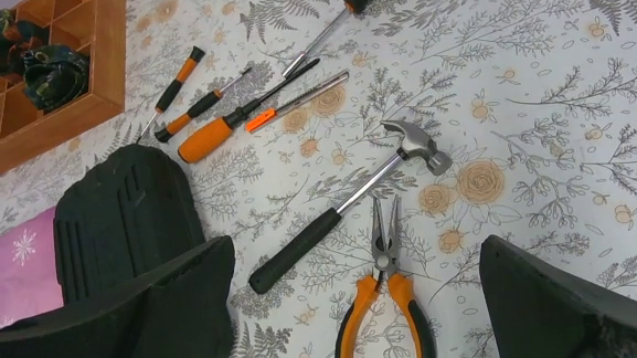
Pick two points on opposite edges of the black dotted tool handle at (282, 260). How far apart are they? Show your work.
Real size ~ 10.5 cm
Edges: (253, 288), (335, 211)
Size in the image = sqrt((335 - 253)**2 + (288 - 211)**2) = 112 px
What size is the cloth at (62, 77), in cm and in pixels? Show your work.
Real size ~ 8.0 cm
Edges: (24, 77), (88, 77)
Size in the image = 88 - 24 = 64 px
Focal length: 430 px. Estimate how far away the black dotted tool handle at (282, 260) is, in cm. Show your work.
Distance = focal length * real size / size in the image = 430 * 10.5 / 112 = 40.3 cm
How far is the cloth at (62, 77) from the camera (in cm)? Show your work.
Distance = focal length * real size / size in the image = 430 * 8.0 / 64 = 53.8 cm
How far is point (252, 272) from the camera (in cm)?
42.2
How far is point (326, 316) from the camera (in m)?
0.38
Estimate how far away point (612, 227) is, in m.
0.32
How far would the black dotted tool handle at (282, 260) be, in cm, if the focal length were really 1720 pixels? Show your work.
Distance = focal length * real size / size in the image = 1720 * 10.5 / 112 = 161.2 cm
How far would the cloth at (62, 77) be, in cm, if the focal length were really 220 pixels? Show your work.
Distance = focal length * real size / size in the image = 220 * 8.0 / 64 = 27.5 cm
